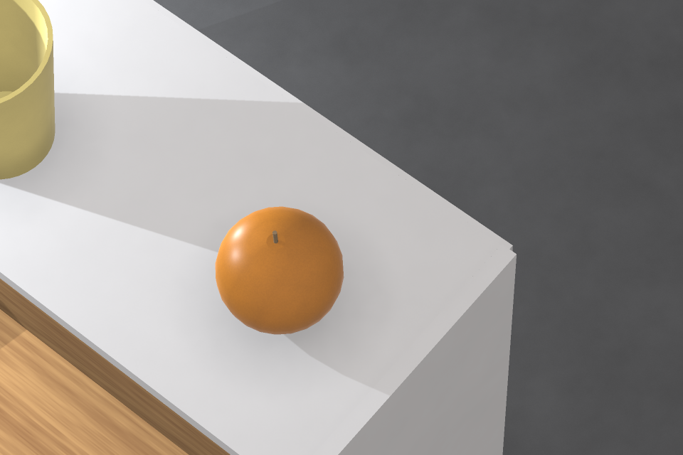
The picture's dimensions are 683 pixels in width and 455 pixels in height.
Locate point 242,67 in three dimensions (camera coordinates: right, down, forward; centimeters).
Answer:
(-6.1, -10.0, 135.3)

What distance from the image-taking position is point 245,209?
130.3 centimetres

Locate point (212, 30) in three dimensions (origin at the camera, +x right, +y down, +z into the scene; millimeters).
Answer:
(-105, -161, 1779)

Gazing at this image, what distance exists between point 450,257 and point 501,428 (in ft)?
0.795

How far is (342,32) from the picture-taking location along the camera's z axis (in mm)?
1774

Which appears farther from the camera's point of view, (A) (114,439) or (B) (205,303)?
(A) (114,439)

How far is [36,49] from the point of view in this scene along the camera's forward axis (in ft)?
4.253

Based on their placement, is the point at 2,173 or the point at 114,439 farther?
the point at 114,439

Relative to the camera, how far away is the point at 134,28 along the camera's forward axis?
137.1cm

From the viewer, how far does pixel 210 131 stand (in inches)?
52.40

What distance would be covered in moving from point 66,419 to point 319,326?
236mm

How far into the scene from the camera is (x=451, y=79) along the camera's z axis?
1.747 metres

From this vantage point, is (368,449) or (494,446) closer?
(368,449)

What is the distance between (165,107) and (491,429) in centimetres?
32.3

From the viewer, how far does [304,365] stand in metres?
1.250

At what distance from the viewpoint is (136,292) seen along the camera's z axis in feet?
4.190

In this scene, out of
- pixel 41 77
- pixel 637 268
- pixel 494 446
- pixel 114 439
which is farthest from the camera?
pixel 637 268

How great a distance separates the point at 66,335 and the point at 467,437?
269mm

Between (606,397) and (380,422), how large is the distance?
0.393 meters

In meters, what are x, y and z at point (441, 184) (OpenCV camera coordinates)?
(0.078, -0.034, 1.699)

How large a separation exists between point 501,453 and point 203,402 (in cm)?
35.1

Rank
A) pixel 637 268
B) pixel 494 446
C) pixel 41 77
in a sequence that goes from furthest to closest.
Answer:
pixel 637 268
pixel 494 446
pixel 41 77

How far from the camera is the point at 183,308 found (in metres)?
1.271
